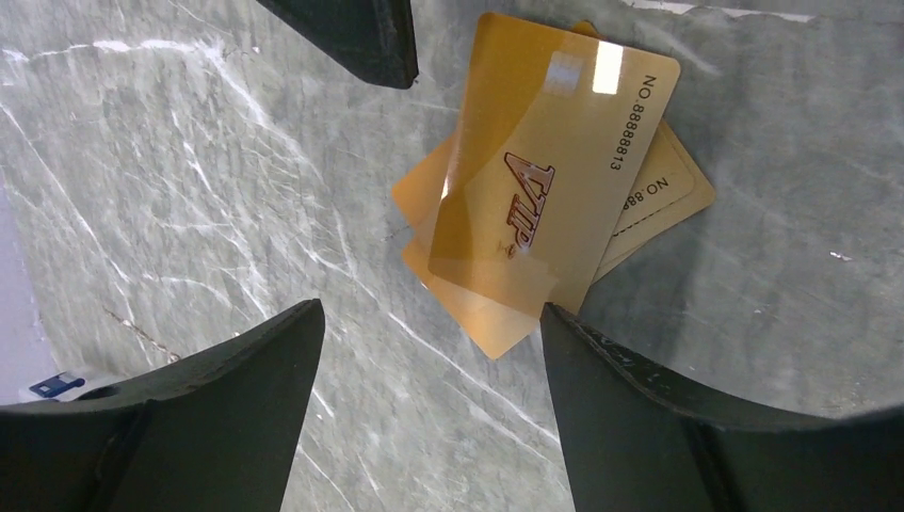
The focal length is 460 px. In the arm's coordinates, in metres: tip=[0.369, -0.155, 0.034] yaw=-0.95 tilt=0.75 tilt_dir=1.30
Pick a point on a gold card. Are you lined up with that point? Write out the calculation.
Gold card: pixel (566, 91)
Where the gripper would land, going straight down: (464, 291)
Gap right in the picture ≈ 0.032 m
Gap up in the picture ≈ 0.068 m
Picture right, in the arm's axes = (cos(yaw), sin(yaw)) = (cos(-0.95), sin(-0.95)) = (0.582, -0.813)
Picture up, in the arm's axes = (-sin(yaw), cos(yaw)) = (0.813, 0.582)
Move = gap right · picture right + gap up · picture up = 0.032 · (0.582, -0.813) + 0.068 · (0.813, 0.582) = (0.074, 0.014) m
Target = tip + move = (0.369, -0.155) + (0.074, 0.014) = (0.443, -0.141) m
Length of the move = √(0.074² + 0.014²) = 0.075 m
Lined up (within 0.02 m)? 0.075 ≥ 0.02, so no
